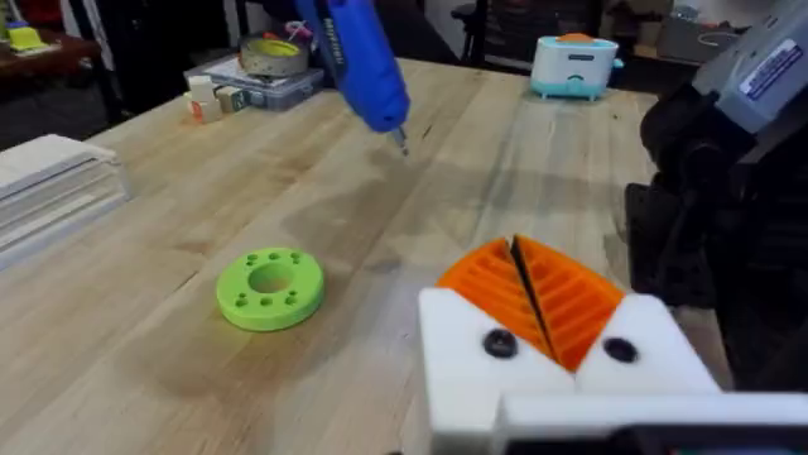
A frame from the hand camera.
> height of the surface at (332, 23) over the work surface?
About 21.3 cm
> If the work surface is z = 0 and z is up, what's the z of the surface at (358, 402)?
About 0.0 cm
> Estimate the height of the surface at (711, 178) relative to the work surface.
About 9.8 cm
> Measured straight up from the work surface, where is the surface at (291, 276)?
About 1.5 cm
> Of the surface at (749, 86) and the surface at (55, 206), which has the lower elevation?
The surface at (55, 206)
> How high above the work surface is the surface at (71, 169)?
About 4.3 cm
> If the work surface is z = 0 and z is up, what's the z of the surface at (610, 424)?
About 22.4 cm
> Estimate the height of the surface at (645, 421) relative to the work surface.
About 22.4 cm
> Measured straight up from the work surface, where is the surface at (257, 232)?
About 0.0 cm
